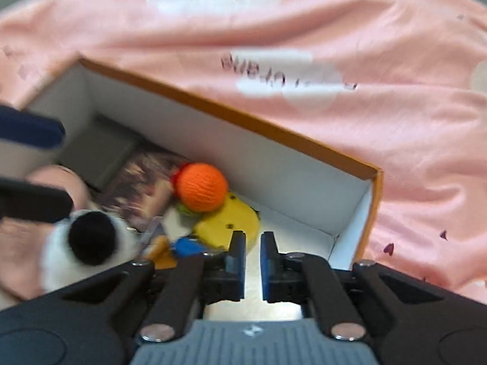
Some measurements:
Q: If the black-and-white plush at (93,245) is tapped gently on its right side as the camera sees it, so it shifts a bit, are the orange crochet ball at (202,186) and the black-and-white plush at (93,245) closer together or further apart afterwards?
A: Further apart.
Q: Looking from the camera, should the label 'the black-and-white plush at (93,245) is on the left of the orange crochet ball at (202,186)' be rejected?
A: No.
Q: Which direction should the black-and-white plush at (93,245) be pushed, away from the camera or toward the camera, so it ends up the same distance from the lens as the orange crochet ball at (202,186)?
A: Away from the camera.
